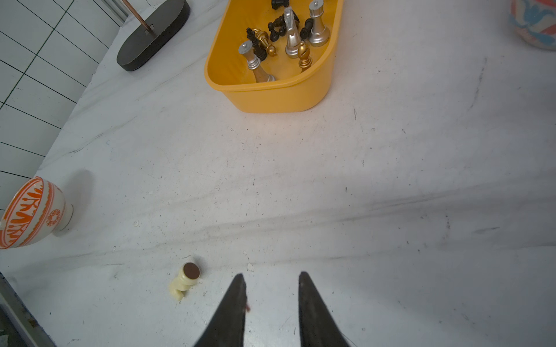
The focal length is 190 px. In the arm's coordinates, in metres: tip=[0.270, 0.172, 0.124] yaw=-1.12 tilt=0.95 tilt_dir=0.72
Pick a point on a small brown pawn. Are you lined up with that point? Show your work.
Small brown pawn: at (305, 59)
Where the gripper would land if it went straight down: (310, 278)
Error right in the image ≈ 0.020 m, ignoring height (the point only appears left of the landing spot because of the viewpoint)
Error up in the image ≈ 0.214 m
Image right, in the arm's axes = (cos(yaw), sin(yaw)) = (cos(-1.12), sin(-1.12)) = (0.436, -0.900)
Image up, in the arm's axes = (-sin(yaw), cos(yaw)) = (0.900, 0.436)
Move = error right × image right + error up × image up = 0.020 × (0.436, -0.900) + 0.214 × (0.900, 0.436) = (0.201, 0.075) m
Target = tip + move = (0.270, 0.172) + (0.201, 0.075) = (0.471, 0.247) m
Distance to move = √(0.201² + 0.075²) = 0.215 m
Lined up (within 0.02 m)? 0.215 ≥ 0.02, so no
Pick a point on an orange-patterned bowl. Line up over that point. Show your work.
Orange-patterned bowl: at (43, 201)
Where the gripper would land if it went straight down: (310, 278)
Error right in the image ≈ -0.404 m
Error up in the image ≈ 0.095 m
Image right, in the arm's axes = (cos(yaw), sin(yaw)) = (cos(-1.12), sin(-1.12)) = (0.436, -0.900)
Image up, in the arm's axes = (-sin(yaw), cos(yaw)) = (0.900, 0.436)
Move = error right × image right + error up × image up = -0.404 × (0.436, -0.900) + 0.095 × (0.900, 0.436) = (-0.091, 0.405) m
Target = tip + move = (0.270, 0.172) + (-0.091, 0.405) = (0.179, 0.577) m
Distance to move = √((-0.091)² + 0.405²) = 0.415 m
Lined up to begin with (within 0.02 m)? 0.415 ≥ 0.02, so no
